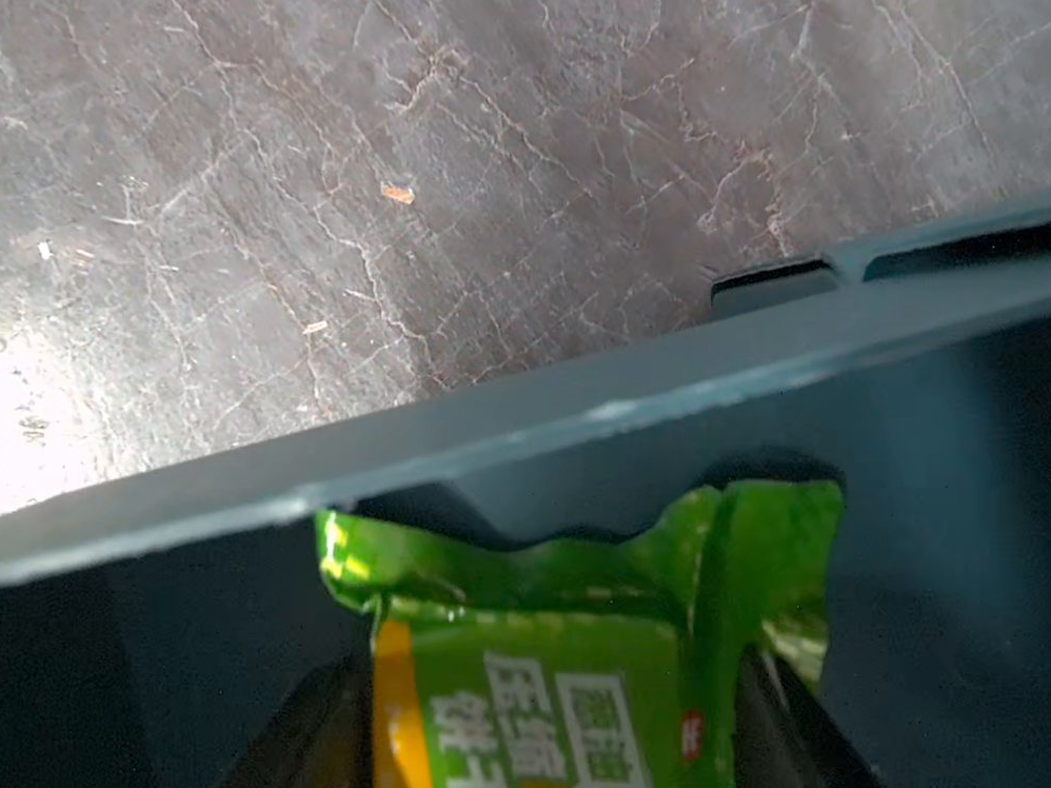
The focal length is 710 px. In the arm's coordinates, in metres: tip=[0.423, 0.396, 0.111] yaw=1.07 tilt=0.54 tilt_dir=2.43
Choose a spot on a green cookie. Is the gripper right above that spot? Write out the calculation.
Green cookie: pixel (522, 761)
Going straight down, the gripper lands at: (539, 729)
Offset right in the image: about -0.003 m
Offset up in the image: about -0.003 m
Image right, in the arm's axes = (cos(yaw), sin(yaw)) = (cos(1.07), sin(1.07)) = (0.480, 0.877)
Image up, in the arm's axes = (-sin(yaw), cos(yaw)) = (-0.877, 0.480)
Move = offset right * image right + offset up * image up = -0.003 * (0.480, 0.877) + (-0.003) * (-0.877, 0.480) = (0.001, -0.004) m
New position = tip + move = (0.423, 0.396) + (0.001, -0.004) = (0.424, 0.392) m
Length of the move = sqrt(0.001^2 + (-0.004)^2) = 0.004 m
Lined up (within 0.02 m)? 0.004 < 0.02, so yes
